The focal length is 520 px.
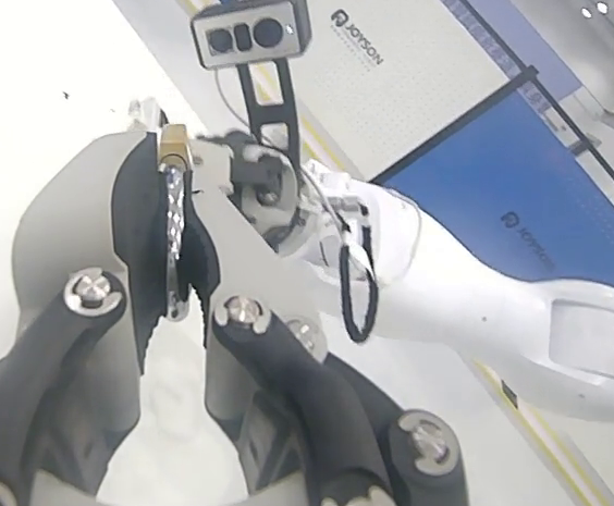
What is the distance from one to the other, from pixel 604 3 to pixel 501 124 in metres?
3.97

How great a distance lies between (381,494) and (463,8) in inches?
123.91

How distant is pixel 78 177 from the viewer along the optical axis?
103mm

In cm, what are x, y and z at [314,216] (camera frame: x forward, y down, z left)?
(35.0, -2.4, -0.4)

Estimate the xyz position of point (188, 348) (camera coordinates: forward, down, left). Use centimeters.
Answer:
(49.7, 9.1, 11.0)

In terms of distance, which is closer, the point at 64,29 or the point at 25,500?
the point at 25,500

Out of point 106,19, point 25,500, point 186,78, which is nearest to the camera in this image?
point 25,500

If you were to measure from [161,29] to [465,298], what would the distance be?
2.63m

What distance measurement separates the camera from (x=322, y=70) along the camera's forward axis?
3.07 meters

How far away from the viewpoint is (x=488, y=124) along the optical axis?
9.800 feet

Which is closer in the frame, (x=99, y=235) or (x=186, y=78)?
(x=99, y=235)

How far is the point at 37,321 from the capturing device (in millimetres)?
77

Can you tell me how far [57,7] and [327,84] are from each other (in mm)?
2629

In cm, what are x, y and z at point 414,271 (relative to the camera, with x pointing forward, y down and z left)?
(39.8, 1.2, -7.3)

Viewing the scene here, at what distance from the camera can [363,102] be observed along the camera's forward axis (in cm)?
308.7

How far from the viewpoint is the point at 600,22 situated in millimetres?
5824

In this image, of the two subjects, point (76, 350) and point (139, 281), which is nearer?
point (76, 350)

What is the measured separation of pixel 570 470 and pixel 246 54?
12.585 ft

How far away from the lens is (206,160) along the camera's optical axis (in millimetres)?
223

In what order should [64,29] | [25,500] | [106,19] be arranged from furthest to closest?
[106,19] → [64,29] → [25,500]

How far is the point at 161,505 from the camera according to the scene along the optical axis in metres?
0.39

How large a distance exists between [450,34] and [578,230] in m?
1.22

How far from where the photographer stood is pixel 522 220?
10.243ft
